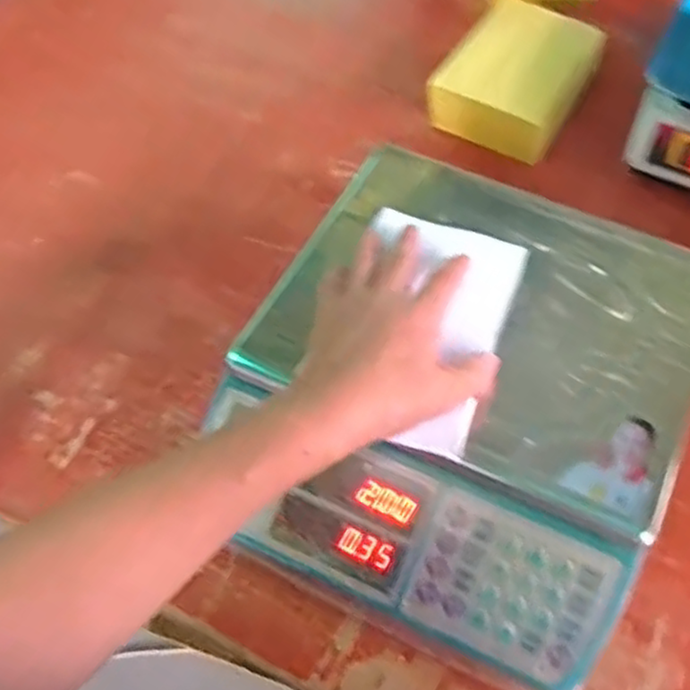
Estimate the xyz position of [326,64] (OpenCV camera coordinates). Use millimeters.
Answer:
(-15, -298, 775)

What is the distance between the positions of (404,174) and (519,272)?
0.125 metres

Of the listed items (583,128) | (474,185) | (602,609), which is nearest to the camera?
(602,609)

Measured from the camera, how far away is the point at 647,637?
452 millimetres

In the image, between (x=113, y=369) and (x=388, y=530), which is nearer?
(x=388, y=530)

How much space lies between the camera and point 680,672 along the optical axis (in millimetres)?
437

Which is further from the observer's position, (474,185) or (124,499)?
(474,185)

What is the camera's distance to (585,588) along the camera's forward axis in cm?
41.5

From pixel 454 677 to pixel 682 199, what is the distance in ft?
1.573

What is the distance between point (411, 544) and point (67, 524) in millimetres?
199

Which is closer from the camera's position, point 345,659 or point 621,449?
point 621,449

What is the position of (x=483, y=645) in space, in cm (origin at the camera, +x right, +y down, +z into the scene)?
(8.8, 18.9, 43.6)

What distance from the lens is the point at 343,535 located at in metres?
0.473

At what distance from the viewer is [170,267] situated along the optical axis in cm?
66.0

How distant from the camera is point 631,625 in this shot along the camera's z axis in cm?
45.9

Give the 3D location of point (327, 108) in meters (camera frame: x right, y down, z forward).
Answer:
(-0.013, -0.243, 0.749)

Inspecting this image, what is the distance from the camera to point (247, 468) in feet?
1.252

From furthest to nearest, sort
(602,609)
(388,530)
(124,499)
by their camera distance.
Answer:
1. (388,530)
2. (602,609)
3. (124,499)

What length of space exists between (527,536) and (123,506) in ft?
0.749

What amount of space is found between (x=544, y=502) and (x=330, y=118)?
48.0cm

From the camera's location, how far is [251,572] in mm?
519

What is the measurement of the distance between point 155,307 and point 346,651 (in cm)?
32.6

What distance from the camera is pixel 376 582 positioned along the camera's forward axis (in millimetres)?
461
